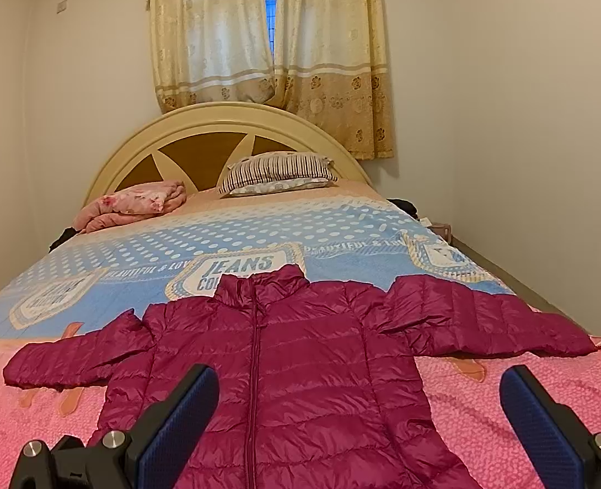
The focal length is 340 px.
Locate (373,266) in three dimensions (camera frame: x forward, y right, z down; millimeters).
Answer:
(740, 161, 49)

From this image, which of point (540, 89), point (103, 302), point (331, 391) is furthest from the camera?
point (540, 89)

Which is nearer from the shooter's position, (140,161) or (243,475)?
(243,475)

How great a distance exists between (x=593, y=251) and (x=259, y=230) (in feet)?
4.421

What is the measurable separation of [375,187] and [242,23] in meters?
1.372

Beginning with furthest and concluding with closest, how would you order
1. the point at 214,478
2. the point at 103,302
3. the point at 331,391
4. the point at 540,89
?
1. the point at 540,89
2. the point at 103,302
3. the point at 331,391
4. the point at 214,478

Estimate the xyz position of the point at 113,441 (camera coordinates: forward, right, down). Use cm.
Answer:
(7.2, -5.4, 5.2)

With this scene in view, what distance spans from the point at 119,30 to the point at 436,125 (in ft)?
7.377

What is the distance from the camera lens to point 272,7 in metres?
1.776

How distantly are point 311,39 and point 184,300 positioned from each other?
1.834 metres

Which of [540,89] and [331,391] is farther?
[540,89]

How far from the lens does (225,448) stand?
32.3 centimetres

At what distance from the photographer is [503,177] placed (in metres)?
1.585

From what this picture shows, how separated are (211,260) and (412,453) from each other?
738 mm

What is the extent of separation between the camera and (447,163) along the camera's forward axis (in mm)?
2073

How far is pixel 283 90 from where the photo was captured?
6.258 feet

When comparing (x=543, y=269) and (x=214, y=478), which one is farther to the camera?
(x=543, y=269)

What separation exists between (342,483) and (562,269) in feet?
5.003

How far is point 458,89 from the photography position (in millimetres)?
1824

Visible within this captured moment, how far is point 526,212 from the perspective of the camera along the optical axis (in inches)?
56.82

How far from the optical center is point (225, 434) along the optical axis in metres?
0.343

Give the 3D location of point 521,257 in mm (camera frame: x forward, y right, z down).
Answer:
(1528, 1158, 56)

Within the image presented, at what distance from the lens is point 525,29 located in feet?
3.705
